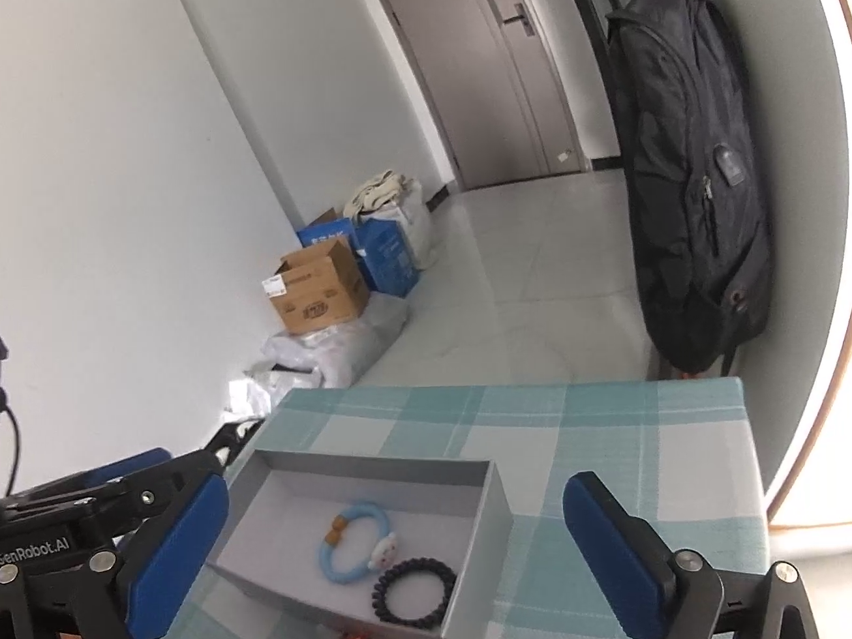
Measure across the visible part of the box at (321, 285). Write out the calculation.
True size: about 29.4 cm
Opposite edges: (274, 307), (358, 270)
Apparent size = sqrt((358 - 274)^2 + (307 - 270)^2) = 92 px
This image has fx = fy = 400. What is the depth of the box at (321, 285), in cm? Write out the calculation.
Distance = focal length * true size / apparent size = 400 * 29.4 / 92 = 127.8 cm
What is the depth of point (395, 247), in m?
1.46
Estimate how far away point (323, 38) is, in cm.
149.2
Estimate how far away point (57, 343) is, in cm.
73.1
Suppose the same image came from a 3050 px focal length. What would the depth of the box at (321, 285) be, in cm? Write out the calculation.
Distance = focal length * true size / apparent size = 3050 * 29.4 / 92 = 974.7 cm
